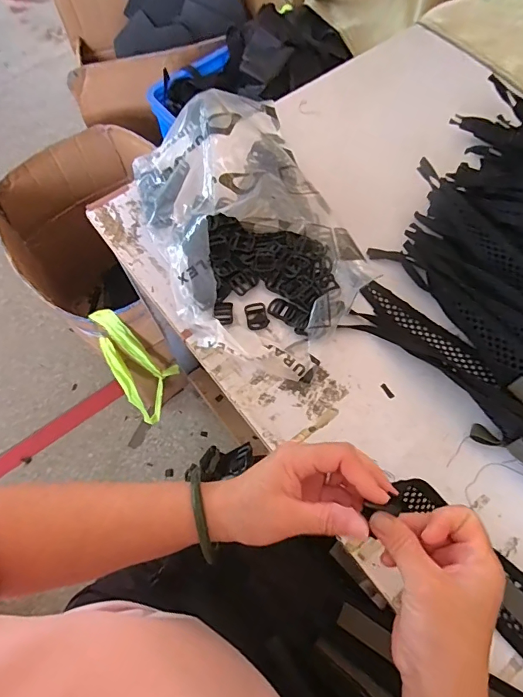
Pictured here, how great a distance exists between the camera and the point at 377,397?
0.495 metres

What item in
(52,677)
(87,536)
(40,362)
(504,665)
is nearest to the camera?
(52,677)

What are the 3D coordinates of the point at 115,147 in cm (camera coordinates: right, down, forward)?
(-37.5, -51.6, 110.5)

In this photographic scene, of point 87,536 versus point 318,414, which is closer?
point 87,536

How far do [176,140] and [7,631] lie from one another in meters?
0.565

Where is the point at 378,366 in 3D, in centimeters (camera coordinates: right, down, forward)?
(13.9, 2.1, 51.0)

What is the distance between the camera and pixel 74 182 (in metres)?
1.102

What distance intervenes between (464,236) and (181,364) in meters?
0.759

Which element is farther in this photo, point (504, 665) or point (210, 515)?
point (504, 665)

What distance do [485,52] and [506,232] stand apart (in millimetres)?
445

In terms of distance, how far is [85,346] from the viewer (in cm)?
133.5

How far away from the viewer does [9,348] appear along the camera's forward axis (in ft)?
4.460

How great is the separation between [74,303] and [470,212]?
1207 millimetres

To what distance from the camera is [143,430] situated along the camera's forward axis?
1.243 m

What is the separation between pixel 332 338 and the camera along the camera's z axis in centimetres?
52.5

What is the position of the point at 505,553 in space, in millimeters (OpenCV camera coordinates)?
(241, 202, 423)

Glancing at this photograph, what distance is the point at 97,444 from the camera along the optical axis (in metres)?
1.224

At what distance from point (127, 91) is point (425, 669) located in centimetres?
125.4

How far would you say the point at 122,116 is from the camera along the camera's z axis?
1130 mm

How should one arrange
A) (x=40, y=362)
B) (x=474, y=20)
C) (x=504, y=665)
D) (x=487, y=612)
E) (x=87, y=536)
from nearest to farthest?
(x=487, y=612)
(x=87, y=536)
(x=504, y=665)
(x=474, y=20)
(x=40, y=362)

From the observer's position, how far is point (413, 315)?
0.532 metres

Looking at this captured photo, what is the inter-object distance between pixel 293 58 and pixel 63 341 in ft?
3.313

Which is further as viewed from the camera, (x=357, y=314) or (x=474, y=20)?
(x=474, y=20)
